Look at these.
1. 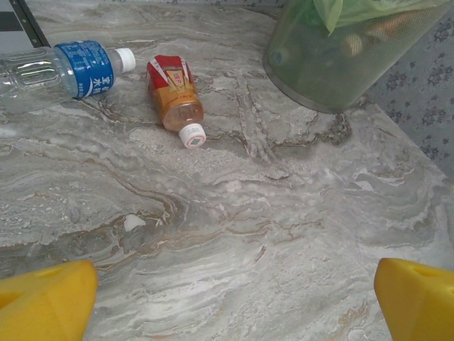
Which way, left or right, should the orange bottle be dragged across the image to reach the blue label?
left
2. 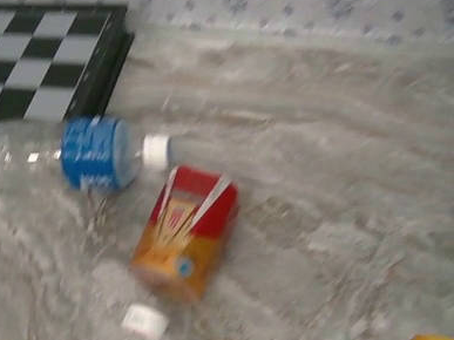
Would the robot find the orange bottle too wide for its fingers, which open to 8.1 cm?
no
